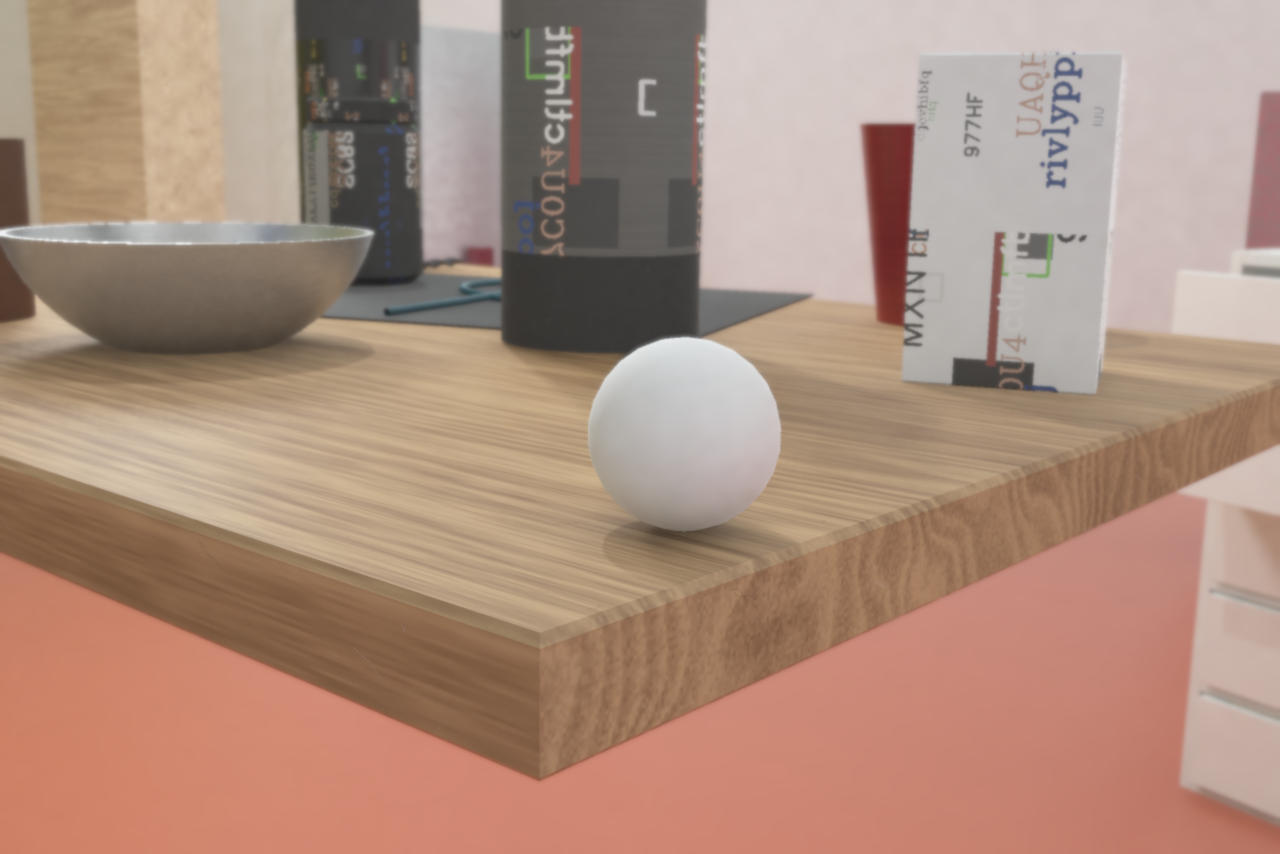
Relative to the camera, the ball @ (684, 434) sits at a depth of 30 centimetres.
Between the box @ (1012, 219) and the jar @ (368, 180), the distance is 44 centimetres.
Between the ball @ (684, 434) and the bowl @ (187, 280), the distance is 30 centimetres.
